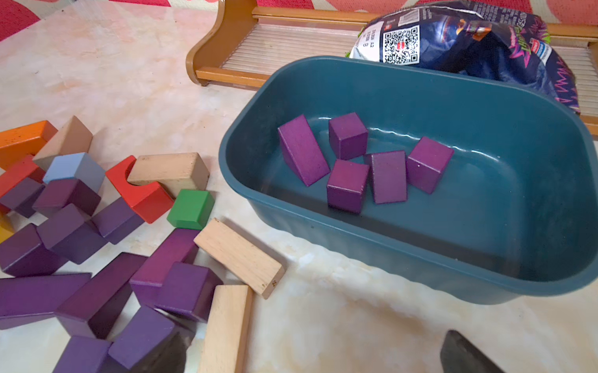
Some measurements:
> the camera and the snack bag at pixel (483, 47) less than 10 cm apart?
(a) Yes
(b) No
b
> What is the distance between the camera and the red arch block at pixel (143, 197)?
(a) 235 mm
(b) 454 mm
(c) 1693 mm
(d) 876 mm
a
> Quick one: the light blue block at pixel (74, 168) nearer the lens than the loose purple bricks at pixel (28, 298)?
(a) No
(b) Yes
a
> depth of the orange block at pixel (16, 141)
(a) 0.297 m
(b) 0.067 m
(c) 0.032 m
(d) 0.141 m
a
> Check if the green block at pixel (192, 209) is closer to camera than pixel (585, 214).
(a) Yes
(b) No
b
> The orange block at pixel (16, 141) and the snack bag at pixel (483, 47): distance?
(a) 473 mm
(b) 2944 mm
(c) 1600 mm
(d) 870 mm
a
